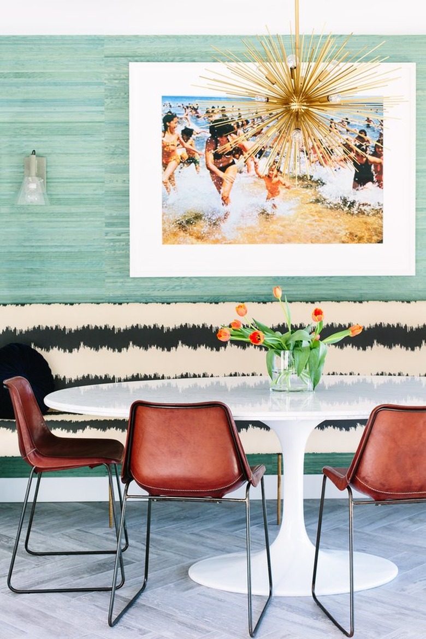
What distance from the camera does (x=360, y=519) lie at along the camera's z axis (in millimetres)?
3787

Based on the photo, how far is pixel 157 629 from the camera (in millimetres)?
2465

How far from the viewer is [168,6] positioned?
3.98 meters

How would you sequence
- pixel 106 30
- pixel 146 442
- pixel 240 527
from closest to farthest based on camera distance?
pixel 146 442
pixel 240 527
pixel 106 30

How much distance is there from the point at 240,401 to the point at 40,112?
2.48 meters

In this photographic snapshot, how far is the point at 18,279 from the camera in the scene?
441cm

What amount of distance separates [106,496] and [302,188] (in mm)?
2035

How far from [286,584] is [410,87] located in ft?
9.52

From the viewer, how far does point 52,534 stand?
3.61 m

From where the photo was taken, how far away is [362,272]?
4469 millimetres

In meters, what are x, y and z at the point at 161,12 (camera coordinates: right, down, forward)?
(-0.26, -1.59, 4.07)

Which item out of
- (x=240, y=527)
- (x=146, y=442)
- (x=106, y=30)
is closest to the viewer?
(x=146, y=442)

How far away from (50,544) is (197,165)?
86.2 inches

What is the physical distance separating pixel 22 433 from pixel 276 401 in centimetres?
93

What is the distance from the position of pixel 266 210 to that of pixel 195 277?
1.81 ft

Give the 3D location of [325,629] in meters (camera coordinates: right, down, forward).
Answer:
(0.35, 0.97, 2.46)

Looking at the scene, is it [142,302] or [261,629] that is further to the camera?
[142,302]

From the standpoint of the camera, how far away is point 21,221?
4391 mm

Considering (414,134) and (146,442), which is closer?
(146,442)

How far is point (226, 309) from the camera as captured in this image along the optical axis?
435cm

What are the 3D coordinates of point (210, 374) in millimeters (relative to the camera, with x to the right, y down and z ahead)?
(-13, 299, 4277)

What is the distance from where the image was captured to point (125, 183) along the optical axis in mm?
4410

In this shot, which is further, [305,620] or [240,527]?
[240,527]
